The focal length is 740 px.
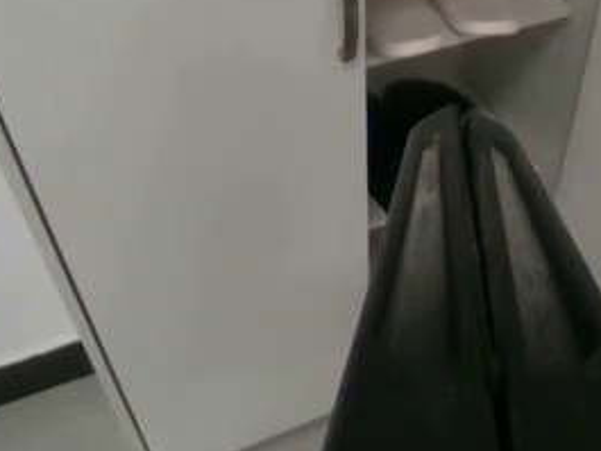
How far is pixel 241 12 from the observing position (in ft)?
1.746

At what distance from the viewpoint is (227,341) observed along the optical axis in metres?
0.789

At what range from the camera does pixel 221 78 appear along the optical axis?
565 millimetres

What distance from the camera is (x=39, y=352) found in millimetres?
1192

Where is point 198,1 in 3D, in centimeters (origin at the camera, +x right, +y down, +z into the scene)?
(-6.9, -15.5, 51.4)

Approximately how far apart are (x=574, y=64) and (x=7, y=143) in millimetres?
602

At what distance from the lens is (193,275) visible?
27.59 inches

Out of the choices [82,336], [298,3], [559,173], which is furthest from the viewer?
[559,173]

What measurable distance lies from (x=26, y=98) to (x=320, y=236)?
31.8 centimetres

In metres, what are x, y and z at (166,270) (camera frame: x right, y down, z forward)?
(-0.115, 0.039, 0.680)

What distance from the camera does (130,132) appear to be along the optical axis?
0.566 m

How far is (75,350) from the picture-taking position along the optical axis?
119.6cm

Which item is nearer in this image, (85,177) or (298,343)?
(85,177)

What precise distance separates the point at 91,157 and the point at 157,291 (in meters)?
0.169

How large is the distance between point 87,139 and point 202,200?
0.119 m

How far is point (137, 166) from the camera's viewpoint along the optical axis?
59.0 cm

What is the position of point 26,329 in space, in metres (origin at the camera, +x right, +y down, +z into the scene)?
(-0.393, 0.149, 1.152)

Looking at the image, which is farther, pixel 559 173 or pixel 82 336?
pixel 559 173

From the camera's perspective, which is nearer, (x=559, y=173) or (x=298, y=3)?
(x=298, y=3)

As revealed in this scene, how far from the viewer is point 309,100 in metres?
0.613

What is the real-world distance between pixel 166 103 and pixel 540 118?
1.793 feet

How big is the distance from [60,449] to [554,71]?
0.892 m

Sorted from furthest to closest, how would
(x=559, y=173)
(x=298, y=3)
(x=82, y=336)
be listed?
(x=559, y=173), (x=82, y=336), (x=298, y=3)
